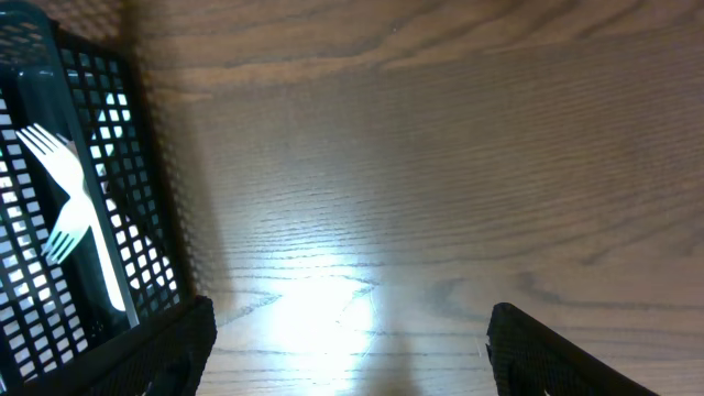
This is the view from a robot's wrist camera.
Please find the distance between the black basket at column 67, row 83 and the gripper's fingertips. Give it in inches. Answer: Straight-line range from the fingertips to the black basket at column 67, row 83: 9.1 inches.
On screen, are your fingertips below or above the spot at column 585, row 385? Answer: The fingertips appear above the spot at column 585, row 385 in the shot.
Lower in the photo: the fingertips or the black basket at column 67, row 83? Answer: In the photo, the fingertips appear lower than the black basket at column 67, row 83.
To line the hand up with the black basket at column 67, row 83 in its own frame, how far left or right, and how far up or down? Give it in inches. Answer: The sideways and vertical offset from the gripper's axis to the black basket at column 67, row 83 is 6.7 inches to the left and 1.8 inches up.
